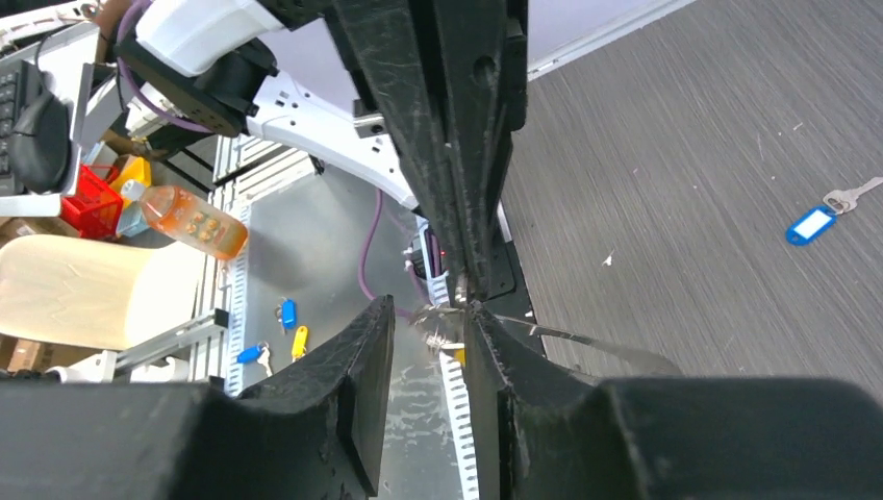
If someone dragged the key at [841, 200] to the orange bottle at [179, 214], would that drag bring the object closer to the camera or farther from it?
farther
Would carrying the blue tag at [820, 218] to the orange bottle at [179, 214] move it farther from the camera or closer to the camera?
farther
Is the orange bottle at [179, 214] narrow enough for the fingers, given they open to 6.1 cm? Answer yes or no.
No
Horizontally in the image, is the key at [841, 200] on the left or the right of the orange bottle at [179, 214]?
right
